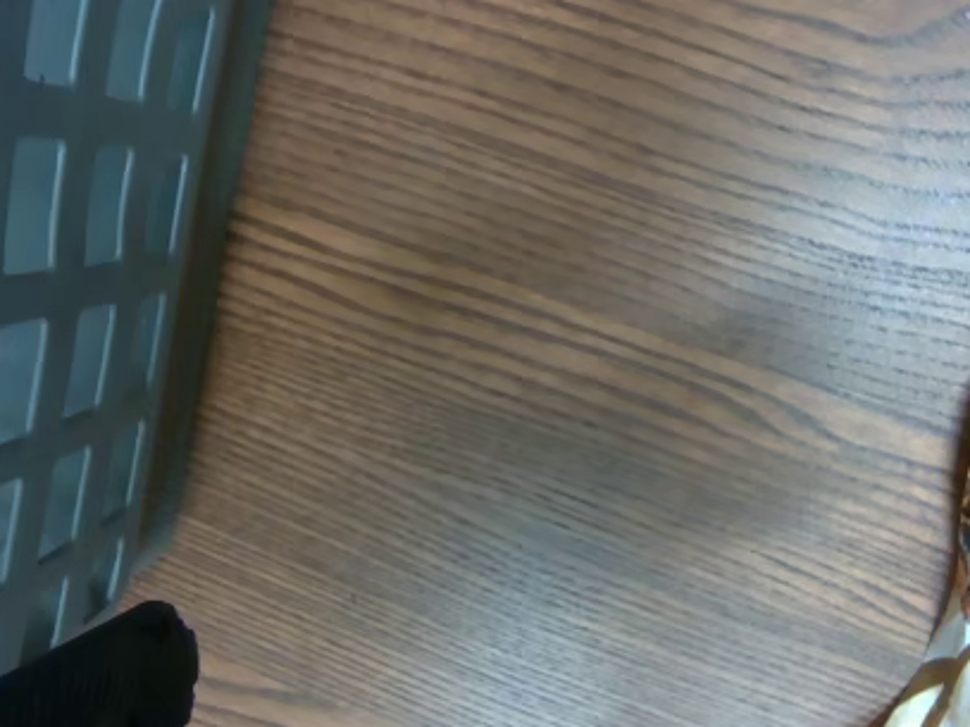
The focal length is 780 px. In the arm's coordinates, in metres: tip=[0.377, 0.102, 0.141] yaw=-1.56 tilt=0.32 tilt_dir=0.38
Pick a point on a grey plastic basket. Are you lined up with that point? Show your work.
Grey plastic basket: at (70, 251)
Spot straight below the gripper: (658, 410)
Gap right in the picture ≈ -0.117 m
Gap up in the picture ≈ 0.047 m
Picture right, in the arm's axes = (cos(yaw), sin(yaw)) = (cos(-1.56), sin(-1.56)) = (0.011, -1.000)
Picture up, in the arm's axes = (-sin(yaw), cos(yaw)) = (1.000, 0.011)
Move = gap right * picture right + gap up * picture up = -0.117 * (0.011, -1.000) + 0.047 * (1.000, 0.011) = (0.046, 0.118) m
New position = tip + move = (0.377, 0.102) + (0.046, 0.118) = (0.423, 0.220) m
Length of the move = sqrt(0.046^2 + 0.118^2) = 0.127 m
Lined up (within 0.02 m)? 0.127 >= 0.02, so no
